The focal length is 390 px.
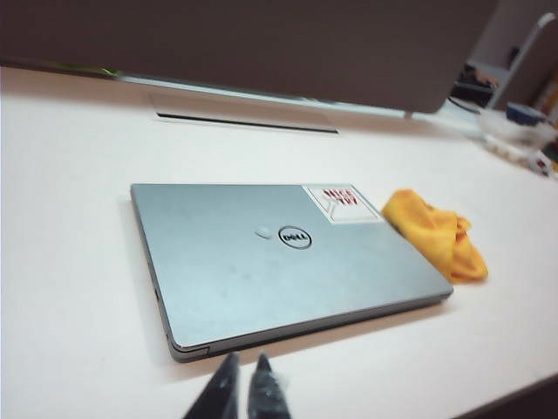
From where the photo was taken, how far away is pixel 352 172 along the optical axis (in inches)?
27.48

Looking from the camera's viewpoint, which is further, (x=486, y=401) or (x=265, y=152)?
(x=265, y=152)

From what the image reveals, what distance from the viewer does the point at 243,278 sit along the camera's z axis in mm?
378

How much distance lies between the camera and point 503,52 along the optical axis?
51.87 inches

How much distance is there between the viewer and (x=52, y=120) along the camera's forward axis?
55.0cm

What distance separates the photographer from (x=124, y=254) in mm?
388

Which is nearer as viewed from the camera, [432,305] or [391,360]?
[391,360]

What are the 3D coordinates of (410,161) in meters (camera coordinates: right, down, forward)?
(0.257, -0.103, 0.824)

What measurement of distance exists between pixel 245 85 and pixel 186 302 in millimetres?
598

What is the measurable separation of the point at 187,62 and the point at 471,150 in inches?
28.12

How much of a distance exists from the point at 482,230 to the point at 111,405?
59.4cm

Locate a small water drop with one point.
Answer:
(262,233)

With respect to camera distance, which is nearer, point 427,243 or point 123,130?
point 427,243

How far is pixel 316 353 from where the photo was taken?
35.5 centimetres

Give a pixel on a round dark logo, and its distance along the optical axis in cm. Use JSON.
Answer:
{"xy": [295, 236], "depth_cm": 45.6}

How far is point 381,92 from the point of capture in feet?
3.233

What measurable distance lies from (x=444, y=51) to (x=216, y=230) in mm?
827

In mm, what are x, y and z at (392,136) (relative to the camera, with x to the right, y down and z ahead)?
(248, -172, 923)

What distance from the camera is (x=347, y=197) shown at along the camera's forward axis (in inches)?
22.58
